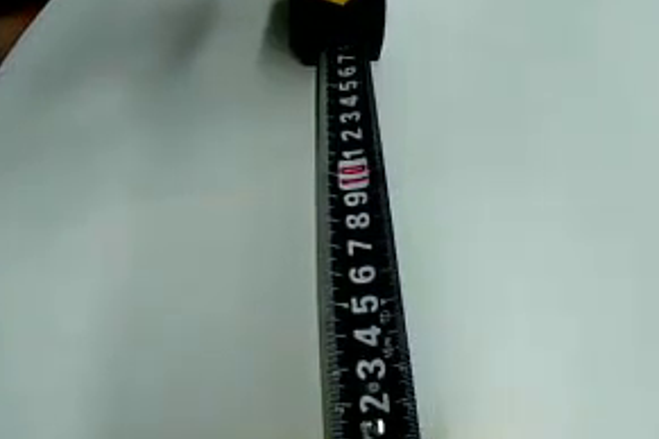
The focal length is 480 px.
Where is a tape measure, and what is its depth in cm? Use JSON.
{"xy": [372, 431], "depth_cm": 11.4}
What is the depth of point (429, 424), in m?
0.132
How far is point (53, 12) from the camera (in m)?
0.295
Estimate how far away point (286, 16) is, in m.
0.248
